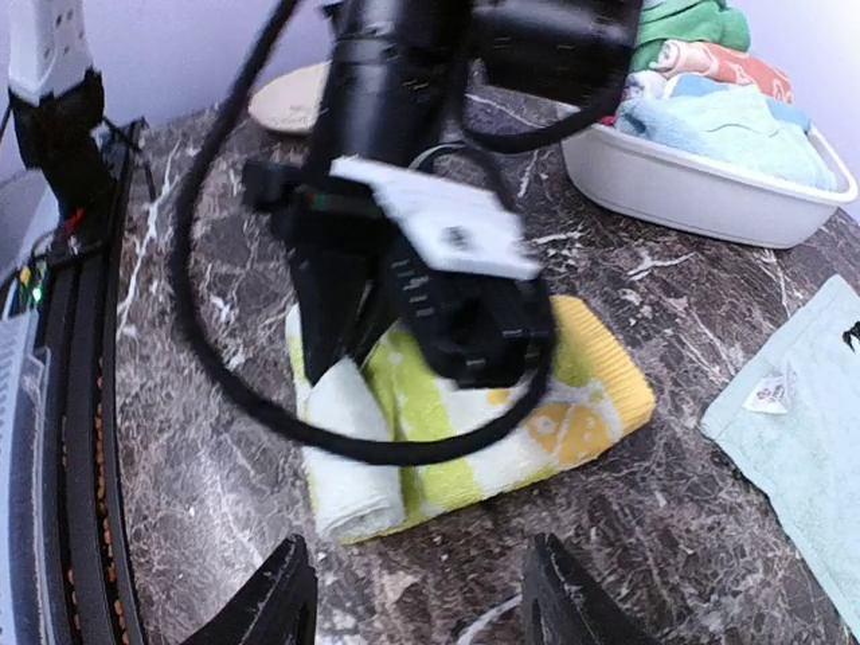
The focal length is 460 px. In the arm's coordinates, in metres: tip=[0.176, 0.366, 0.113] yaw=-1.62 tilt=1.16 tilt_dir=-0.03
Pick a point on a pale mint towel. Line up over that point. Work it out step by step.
Pale mint towel: at (798, 456)
Where the gripper would land: (430, 604)
Offset right in the picture ≈ 0.214 m
Offset up in the picture ≈ 0.048 m
Picture right, in the arm's axes = (cos(yaw), sin(yaw)) = (cos(-1.62), sin(-1.62)) = (-0.049, -0.999)
Picture up, in the arm's axes = (-sin(yaw), cos(yaw)) = (0.999, -0.049)
Move = offset right · picture right + offset up · picture up = 0.214 · (-0.049, -0.999) + 0.048 · (0.999, -0.049) = (0.037, -0.216) m
New position = tip + move = (0.176, 0.366) + (0.037, -0.216) = (0.213, 0.150) m
Distance to move = √(0.037² + (-0.216)²) = 0.219 m
Lined up before moving (within 0.02 m)? 0.219 ≥ 0.02, so no
